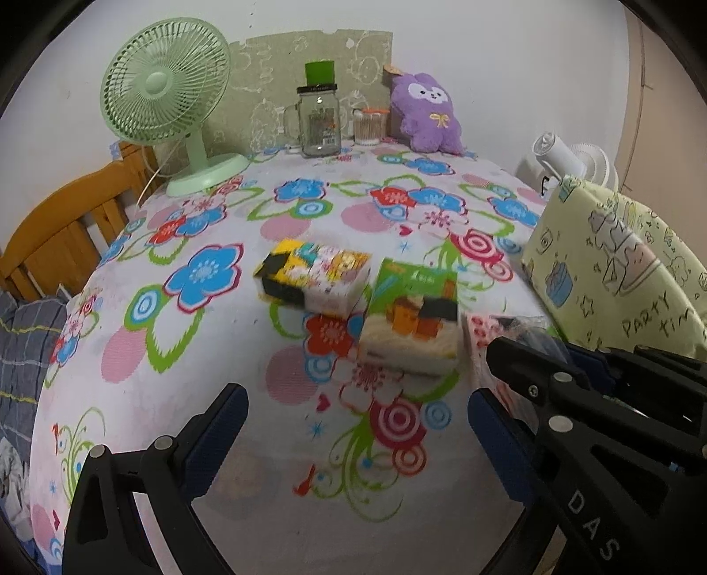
The purple plush toy at <426, 116> closer than the surface at <390, 318>?
[1] Yes
[2] No
2
The pink pack at <480, 332> nearer to the lens than the small toothpick jar at <367, 126>?
[1] No
[2] Yes
2
distance from camera to the yellow cartoon pack at <317, 276>?
[1] 17.5 cm
[2] 2.0 cm
[3] 8.6 cm
[4] 4.2 cm
1
Give the depth of the surface at <576, 255> relative to the camera.
[1] 8.6 cm
[2] 13.7 cm
[3] 21.7 cm
[4] 34.5 cm
2
I need the depth offset of the surface at <331, 124> relative to the surface at <545, 394>, please.
[1] 32.2 cm
[2] 21.5 cm
1
Can you tell if the surface at <508, 432> is more than 15 cm away from the camera?
[1] Yes
[2] No
2
Which is closer to the camera if you compare the surface at <217, 288> and the surface at <479, 500>?
[1] the surface at <217, 288>
[2] the surface at <479, 500>
2
